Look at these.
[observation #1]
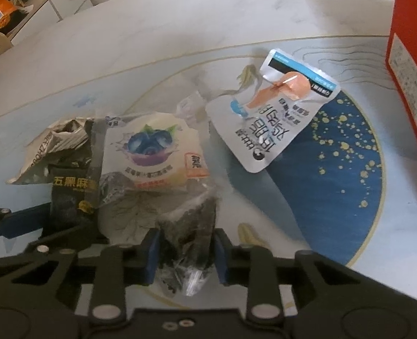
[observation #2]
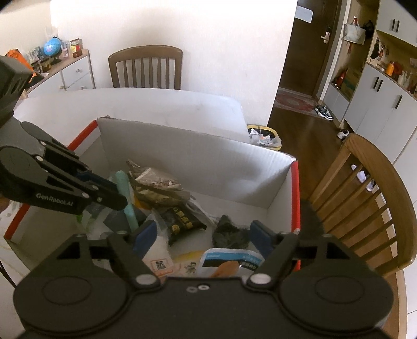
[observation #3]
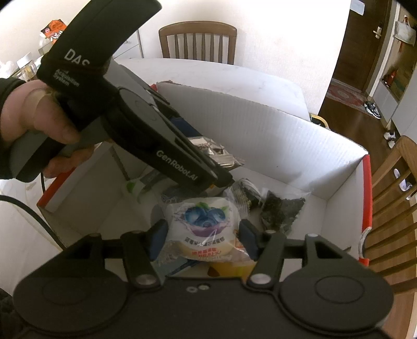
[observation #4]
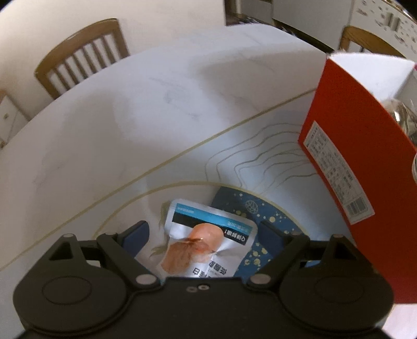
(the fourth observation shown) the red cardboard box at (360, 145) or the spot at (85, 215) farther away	spot at (85, 215)
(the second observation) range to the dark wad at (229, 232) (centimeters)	23.1
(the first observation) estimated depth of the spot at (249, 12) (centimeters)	33.4
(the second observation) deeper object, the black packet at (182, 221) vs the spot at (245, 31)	spot at (245, 31)
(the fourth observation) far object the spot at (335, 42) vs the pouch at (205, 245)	spot at (335, 42)
